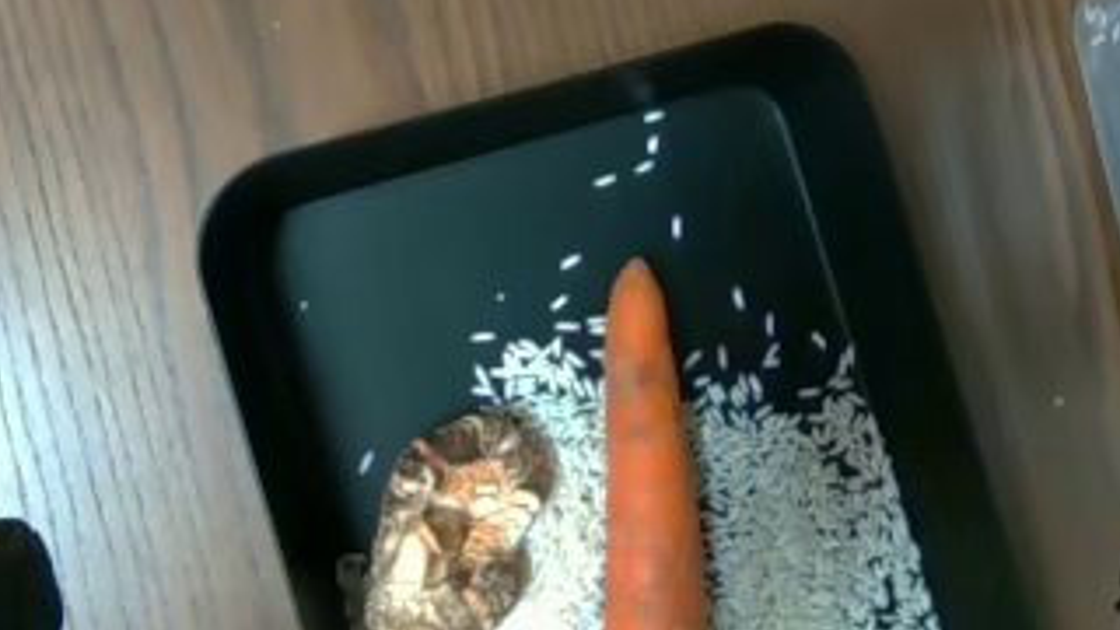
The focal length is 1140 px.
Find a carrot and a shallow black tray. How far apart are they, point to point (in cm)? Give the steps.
Carrot: at (652, 544), depth ≈ 31.0 cm
Shallow black tray: at (421, 218), depth ≈ 32.7 cm
Offset in the image plane ≈ 11.0 cm
Depth offset = 32.7 − 31.0 = 1.7 cm
Straight-line distance = √(offset in the image plane² + depth offset²) = √(11.0² + 1.7²) = 11.1 cm
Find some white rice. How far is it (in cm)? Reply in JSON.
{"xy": [824, 628], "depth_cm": 33.9}
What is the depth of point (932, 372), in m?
0.33
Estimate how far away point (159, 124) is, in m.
0.32
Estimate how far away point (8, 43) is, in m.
0.31
